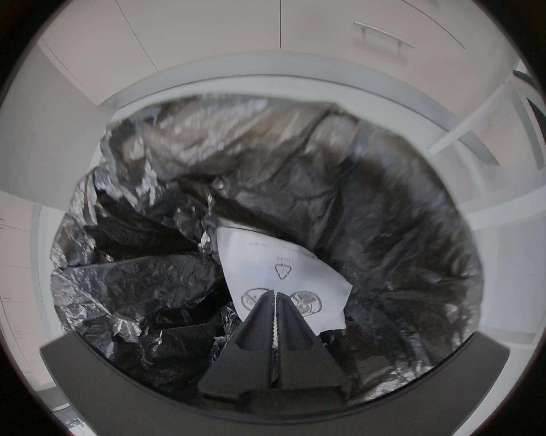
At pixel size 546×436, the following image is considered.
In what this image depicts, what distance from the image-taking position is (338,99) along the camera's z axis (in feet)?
1.096

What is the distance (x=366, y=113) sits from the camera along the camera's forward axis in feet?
1.065

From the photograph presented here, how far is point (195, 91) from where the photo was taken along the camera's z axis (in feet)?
1.166

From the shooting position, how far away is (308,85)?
1.133 feet
